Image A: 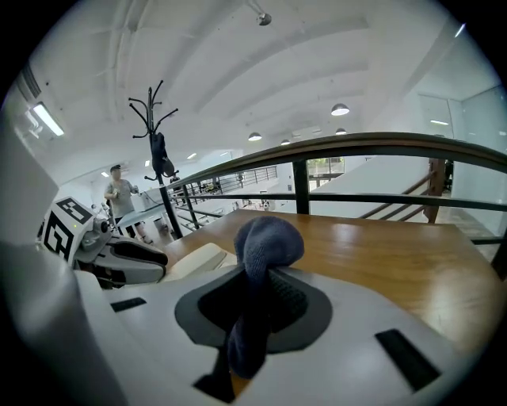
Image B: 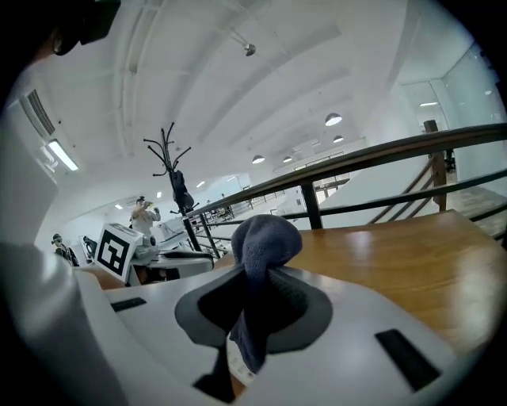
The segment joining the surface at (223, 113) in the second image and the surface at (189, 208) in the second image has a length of 432.9 cm.
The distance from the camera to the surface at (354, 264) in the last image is 25.3 cm.
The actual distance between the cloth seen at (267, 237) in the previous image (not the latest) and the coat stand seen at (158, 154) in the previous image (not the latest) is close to 100.1 cm.
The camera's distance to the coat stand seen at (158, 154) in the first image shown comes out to 69.1 cm.
